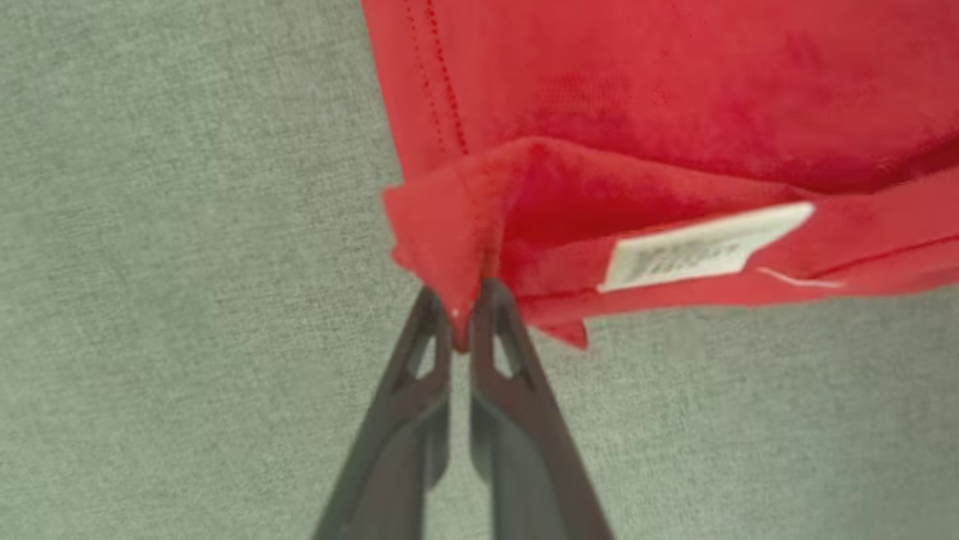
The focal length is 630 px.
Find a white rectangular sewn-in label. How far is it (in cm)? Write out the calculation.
Pixel: (694, 251)
Endpoints: (607, 271), (793, 231)
Span in the image = √((793 - 607)² + (271 - 231)²) = 190 px
Actual span ≈ 4.1 cm
Depth = focal length · actual span / span in the image = 630 · 4.1 / 190 = 13.6 cm
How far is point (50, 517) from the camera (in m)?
0.188
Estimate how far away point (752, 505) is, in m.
0.170
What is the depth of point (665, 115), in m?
0.134
